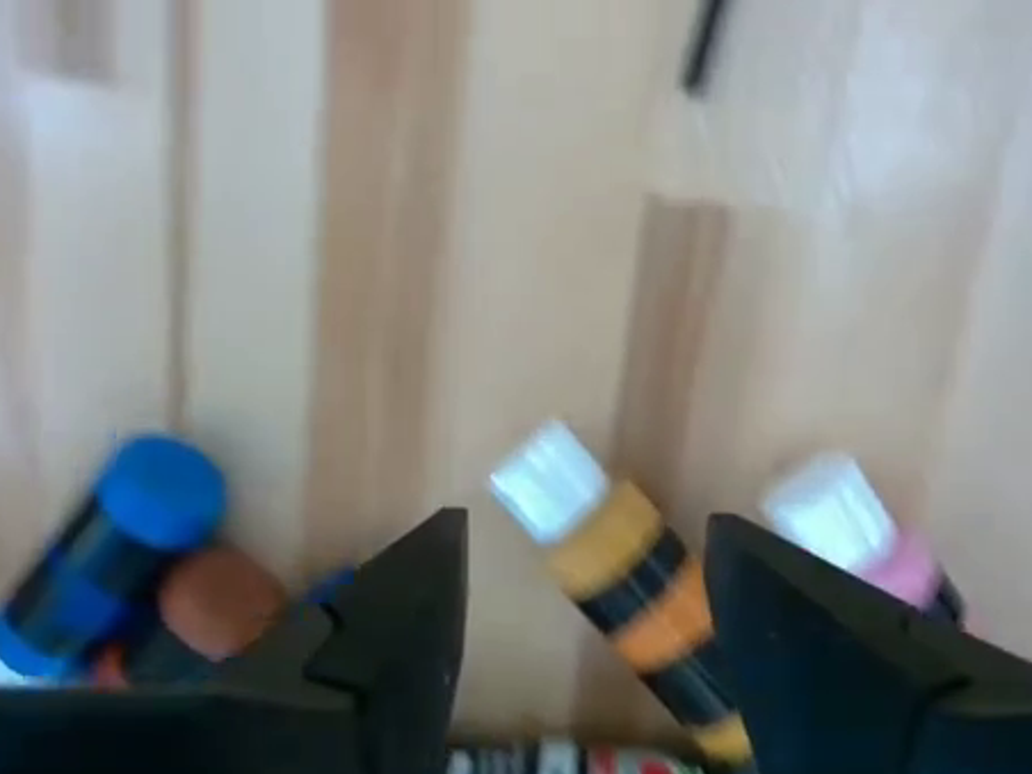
<question>Report the depth value at the white cap at (x=551, y=482). Use cm. Roughly is fine. Format: JSON</question>
<answer>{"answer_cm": 19}</answer>
<question>Is the breadth of the white cap at (x=551, y=482) smaller than 5 cm? Format: JSON</question>
<answer>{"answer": true}</answer>
